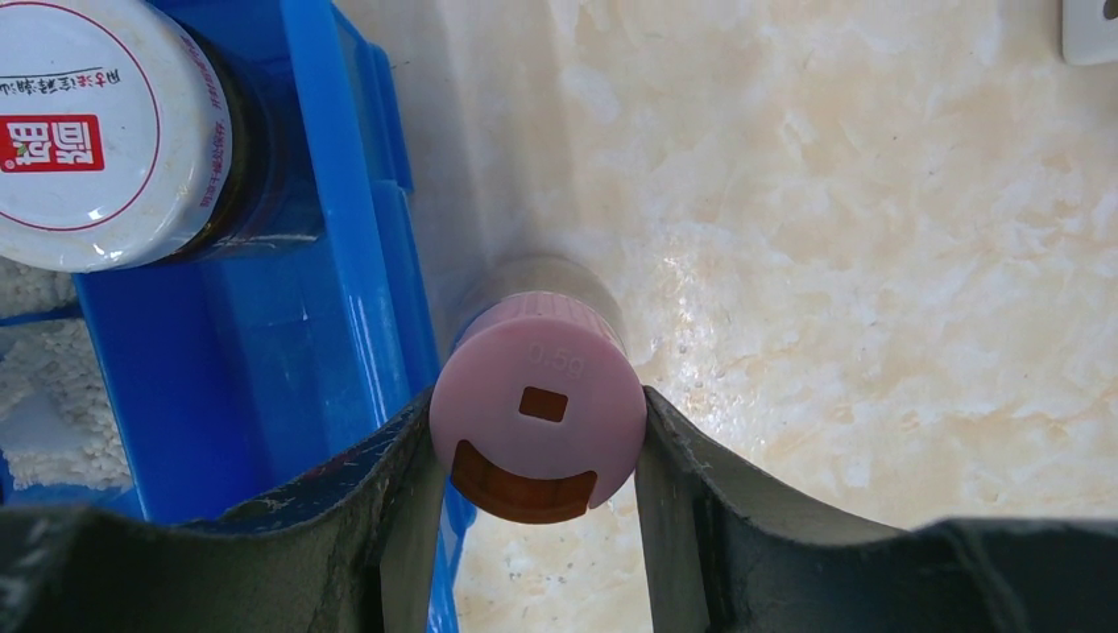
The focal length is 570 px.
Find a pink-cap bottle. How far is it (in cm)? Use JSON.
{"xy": [537, 401], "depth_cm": 11.7}
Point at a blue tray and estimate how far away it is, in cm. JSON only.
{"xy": [265, 355], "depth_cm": 22.4}
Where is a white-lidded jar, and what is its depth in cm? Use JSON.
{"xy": [137, 121], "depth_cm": 11.5}
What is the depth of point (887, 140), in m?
0.219
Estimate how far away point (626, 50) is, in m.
0.212
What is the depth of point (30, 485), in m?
0.199
